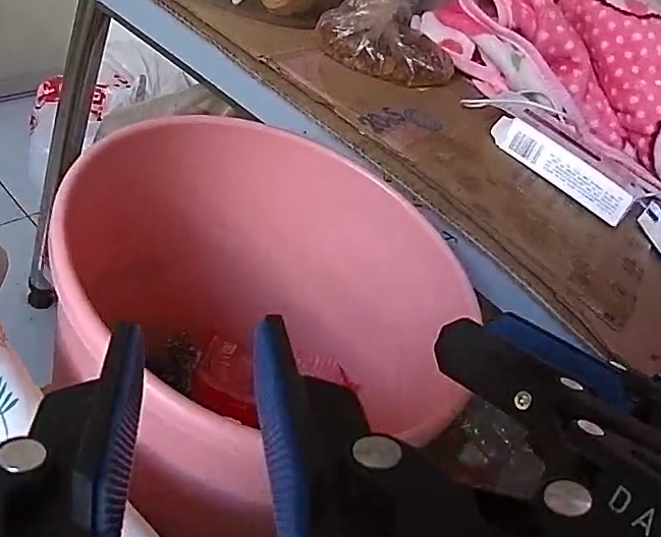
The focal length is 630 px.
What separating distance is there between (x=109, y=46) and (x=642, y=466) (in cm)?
112.4

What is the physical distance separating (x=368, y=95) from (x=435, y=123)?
0.057 m

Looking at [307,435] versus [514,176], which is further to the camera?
[514,176]

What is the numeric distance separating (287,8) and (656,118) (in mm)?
371

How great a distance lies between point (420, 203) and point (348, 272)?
0.068 m

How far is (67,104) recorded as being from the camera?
614 millimetres

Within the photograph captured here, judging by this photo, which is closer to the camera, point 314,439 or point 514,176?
point 314,439

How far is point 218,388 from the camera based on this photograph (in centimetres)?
43.8

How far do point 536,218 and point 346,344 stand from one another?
158 millimetres

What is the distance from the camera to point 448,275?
1.174 feet

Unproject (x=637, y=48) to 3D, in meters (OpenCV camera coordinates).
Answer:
(0.315, -0.201, 0.544)

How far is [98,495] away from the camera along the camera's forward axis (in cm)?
7.5

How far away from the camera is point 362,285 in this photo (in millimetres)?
412

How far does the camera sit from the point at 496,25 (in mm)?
555

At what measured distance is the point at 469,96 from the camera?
1.820 feet

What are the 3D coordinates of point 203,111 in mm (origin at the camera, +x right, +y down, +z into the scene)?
(-132, -164, 632)

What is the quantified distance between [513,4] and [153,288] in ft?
1.386

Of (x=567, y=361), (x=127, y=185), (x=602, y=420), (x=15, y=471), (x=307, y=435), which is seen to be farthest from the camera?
(x=127, y=185)

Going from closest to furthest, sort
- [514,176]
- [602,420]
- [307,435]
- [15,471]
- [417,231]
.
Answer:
[15,471]
[307,435]
[602,420]
[417,231]
[514,176]

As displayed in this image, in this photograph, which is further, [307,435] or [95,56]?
[95,56]

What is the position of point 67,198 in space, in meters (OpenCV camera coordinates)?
(-0.115, -0.029, 0.258)

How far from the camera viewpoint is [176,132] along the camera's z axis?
0.343 metres

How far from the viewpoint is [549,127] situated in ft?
1.614
